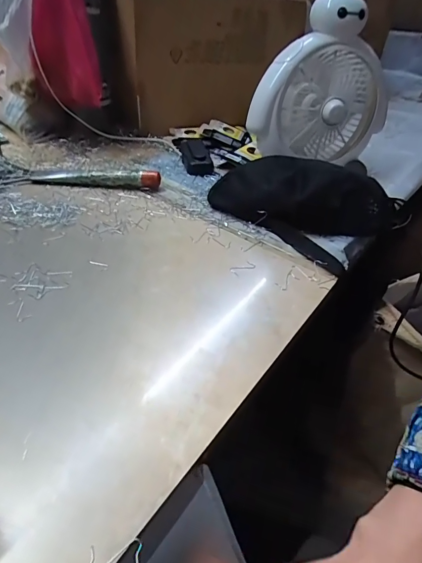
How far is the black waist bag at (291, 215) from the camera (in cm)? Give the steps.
Endpoints: (208, 193), (400, 206)
Physical span ≈ 27.9 cm
Span in the image = sqrt((400 - 208)^2 + (206 - 193)^2) = 192 px
Focal length ≈ 380 px
Distance = focal length * physical span / span in the image = 380 * 27.9 / 192 = 55.2 cm
